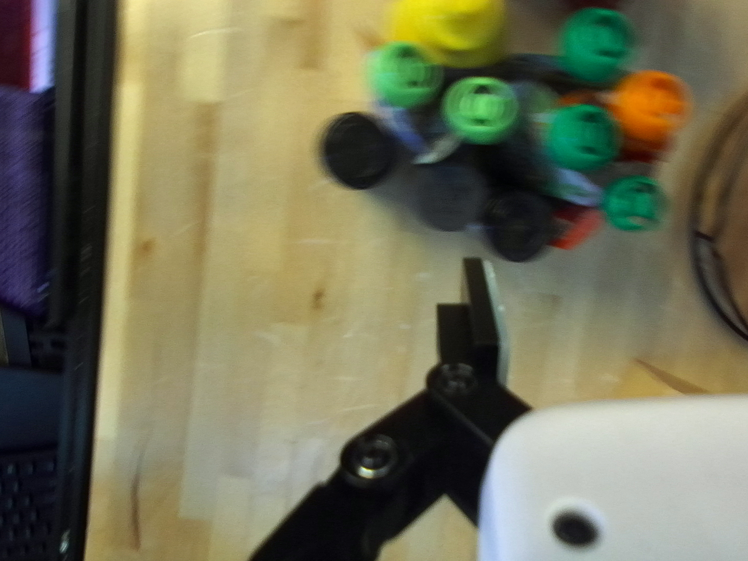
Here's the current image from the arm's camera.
Does the orange cap measure wider than 6cm across? Answer in JSON. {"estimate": false}
Find the depth of the orange cap. I need it in centimetres. Answer in JSON. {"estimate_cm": 27}
